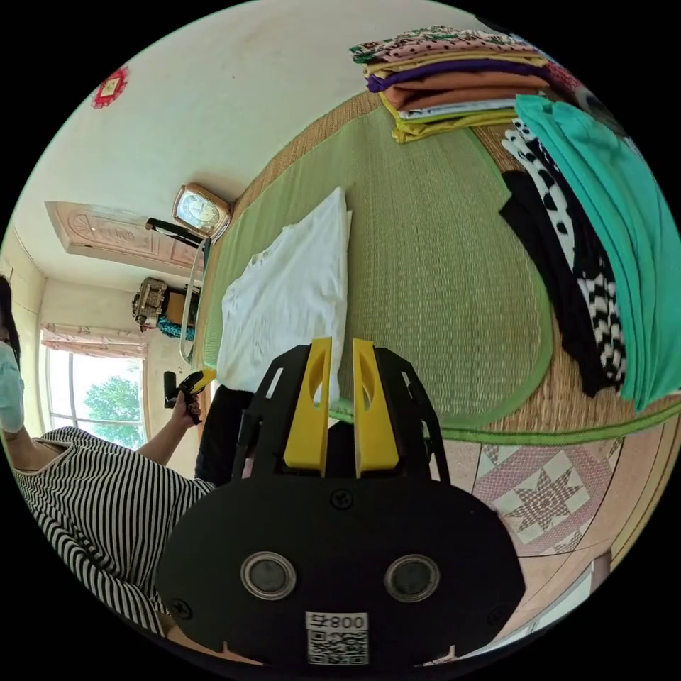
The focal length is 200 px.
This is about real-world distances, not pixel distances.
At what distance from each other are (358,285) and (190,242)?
202.7 centimetres

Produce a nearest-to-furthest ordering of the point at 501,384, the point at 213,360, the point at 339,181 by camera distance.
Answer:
1. the point at 501,384
2. the point at 339,181
3. the point at 213,360

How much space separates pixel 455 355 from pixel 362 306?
0.173 m

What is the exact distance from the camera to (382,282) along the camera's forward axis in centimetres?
31.8

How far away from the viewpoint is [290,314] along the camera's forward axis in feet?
1.501

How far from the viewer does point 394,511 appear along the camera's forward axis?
4.2cm

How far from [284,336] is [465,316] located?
0.376 m

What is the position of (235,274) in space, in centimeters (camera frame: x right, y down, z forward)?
(-48.6, -33.7, 83.6)

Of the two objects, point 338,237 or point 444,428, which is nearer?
point 444,428

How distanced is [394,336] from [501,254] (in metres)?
0.198

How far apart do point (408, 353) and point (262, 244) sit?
27.38 inches

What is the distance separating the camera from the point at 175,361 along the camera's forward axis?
9.555 feet

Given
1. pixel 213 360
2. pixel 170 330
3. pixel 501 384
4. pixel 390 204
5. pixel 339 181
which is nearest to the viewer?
pixel 501 384

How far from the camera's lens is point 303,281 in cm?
43.8

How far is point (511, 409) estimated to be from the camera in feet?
0.567

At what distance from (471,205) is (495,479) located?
1033mm

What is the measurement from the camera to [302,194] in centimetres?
54.8

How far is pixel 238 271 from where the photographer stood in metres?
0.815

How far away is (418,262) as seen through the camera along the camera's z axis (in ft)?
0.915

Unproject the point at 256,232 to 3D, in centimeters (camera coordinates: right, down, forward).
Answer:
(-36.1, -49.9, 75.0)

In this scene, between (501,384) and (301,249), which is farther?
(301,249)

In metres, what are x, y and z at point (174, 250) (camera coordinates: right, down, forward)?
(-1.919, -1.127, 1.702)

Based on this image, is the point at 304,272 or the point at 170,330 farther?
the point at 170,330
